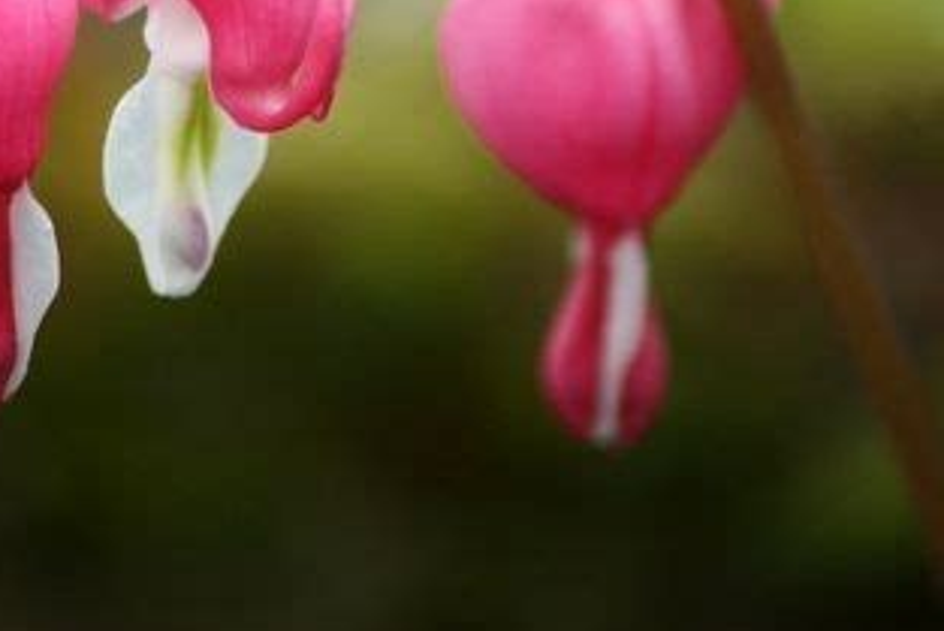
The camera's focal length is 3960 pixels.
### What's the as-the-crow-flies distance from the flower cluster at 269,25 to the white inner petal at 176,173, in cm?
Roughly 0.8 cm.

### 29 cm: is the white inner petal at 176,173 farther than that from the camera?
no

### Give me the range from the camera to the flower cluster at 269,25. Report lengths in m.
That's 0.172 m.

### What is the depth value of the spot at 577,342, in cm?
The depth is 19.3 cm.

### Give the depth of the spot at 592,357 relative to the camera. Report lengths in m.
I'd say 0.193 m.

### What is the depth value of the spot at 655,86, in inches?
7.5 in from the camera.

